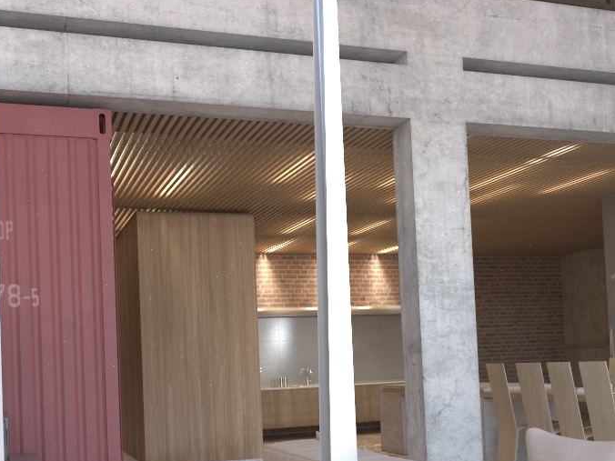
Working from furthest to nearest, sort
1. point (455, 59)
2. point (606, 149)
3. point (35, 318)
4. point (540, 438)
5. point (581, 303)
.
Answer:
point (581, 303)
point (606, 149)
point (455, 59)
point (35, 318)
point (540, 438)

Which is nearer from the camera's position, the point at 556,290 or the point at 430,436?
the point at 430,436

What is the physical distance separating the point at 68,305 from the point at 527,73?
457 centimetres

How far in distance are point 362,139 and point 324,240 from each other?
17.3 ft

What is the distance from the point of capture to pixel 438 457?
6.34m

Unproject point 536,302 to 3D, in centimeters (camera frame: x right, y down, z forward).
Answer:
(469, 148, 1636)

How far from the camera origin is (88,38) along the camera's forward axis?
5.93 meters

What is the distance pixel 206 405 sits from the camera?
9643 millimetres

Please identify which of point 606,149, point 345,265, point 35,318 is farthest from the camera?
point 606,149

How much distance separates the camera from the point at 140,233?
974 centimetres

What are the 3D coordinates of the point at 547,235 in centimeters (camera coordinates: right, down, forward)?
(410, 11, 1380)

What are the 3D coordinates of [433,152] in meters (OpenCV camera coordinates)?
(1.05, -0.64, 6.79)

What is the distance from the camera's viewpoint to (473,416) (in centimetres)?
651

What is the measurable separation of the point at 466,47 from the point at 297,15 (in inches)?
60.0

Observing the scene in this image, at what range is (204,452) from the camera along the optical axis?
9532 millimetres

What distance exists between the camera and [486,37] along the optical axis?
23.5 ft

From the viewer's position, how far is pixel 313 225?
11.7 metres

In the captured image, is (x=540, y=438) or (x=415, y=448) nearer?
(x=540, y=438)

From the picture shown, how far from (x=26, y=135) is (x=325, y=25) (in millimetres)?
4077

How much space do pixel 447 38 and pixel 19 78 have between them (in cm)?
348

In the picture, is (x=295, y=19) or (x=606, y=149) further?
(x=606, y=149)

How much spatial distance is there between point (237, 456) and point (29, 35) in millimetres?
5798

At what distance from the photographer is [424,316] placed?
6.51 meters
